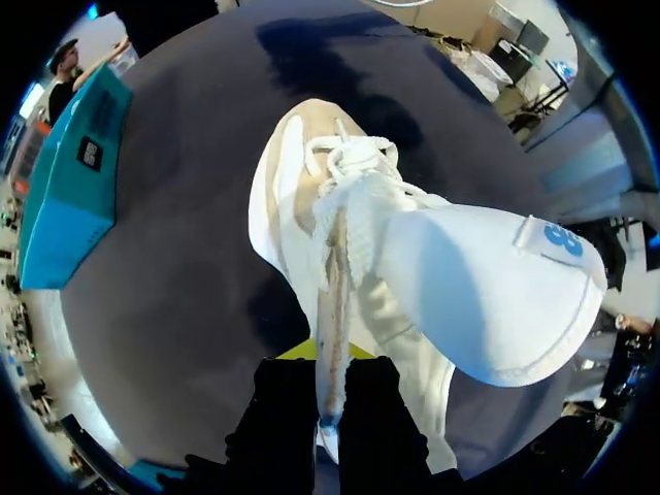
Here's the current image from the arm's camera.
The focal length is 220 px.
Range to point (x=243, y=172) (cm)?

around 21.0 cm

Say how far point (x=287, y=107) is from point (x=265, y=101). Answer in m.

around 0.034 m

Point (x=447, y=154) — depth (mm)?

around 217 mm

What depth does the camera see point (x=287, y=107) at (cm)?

around 22.1 cm

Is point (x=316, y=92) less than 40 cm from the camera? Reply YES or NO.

YES

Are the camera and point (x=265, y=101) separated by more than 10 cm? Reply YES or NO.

YES

